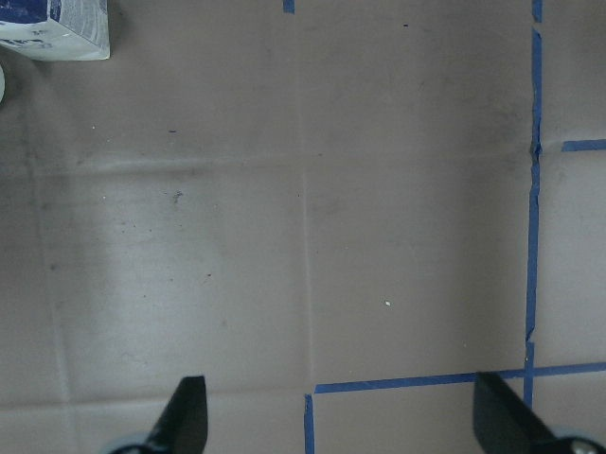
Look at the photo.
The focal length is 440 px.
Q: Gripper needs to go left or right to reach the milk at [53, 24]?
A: left
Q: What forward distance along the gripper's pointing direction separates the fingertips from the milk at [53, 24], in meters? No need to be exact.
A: 0.16
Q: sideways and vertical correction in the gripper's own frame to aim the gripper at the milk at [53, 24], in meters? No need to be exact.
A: left 0.19 and up 0.18
